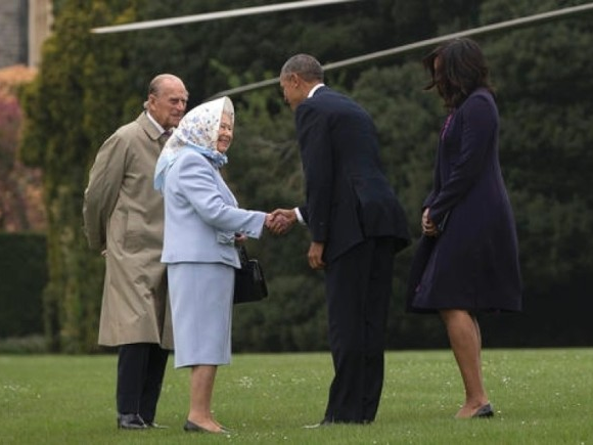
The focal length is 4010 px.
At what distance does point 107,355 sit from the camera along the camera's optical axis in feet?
191

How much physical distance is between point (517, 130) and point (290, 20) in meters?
7.28

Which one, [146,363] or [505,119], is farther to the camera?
[505,119]

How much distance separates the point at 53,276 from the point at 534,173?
14502 millimetres

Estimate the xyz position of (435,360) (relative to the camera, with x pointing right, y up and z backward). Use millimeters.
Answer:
(1202, -1198, -34752)

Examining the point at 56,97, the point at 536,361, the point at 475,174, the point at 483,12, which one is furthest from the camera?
the point at 56,97

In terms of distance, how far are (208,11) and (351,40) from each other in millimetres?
3114

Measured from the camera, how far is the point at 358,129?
18813 millimetres

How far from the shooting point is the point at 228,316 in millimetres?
19187

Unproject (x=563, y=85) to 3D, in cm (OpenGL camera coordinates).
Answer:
(370, 190, -5541)

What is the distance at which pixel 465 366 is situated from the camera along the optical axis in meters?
19.1

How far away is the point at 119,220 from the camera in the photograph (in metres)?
20.4

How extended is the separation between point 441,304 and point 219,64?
42.0 metres

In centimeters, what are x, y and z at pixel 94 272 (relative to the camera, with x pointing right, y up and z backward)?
(-329, -82, -6518)

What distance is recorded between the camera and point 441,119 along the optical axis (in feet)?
186

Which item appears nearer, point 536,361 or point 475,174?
point 475,174

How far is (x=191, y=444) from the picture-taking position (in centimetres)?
1772

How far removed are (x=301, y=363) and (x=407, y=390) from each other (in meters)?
10.3

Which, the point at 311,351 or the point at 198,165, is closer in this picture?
the point at 198,165

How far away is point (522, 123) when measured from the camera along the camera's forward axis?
5538cm

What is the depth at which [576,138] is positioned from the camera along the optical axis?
54.5 m

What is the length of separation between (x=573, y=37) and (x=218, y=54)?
928 centimetres

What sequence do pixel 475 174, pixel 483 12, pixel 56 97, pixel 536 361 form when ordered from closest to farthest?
1. pixel 475 174
2. pixel 536 361
3. pixel 483 12
4. pixel 56 97
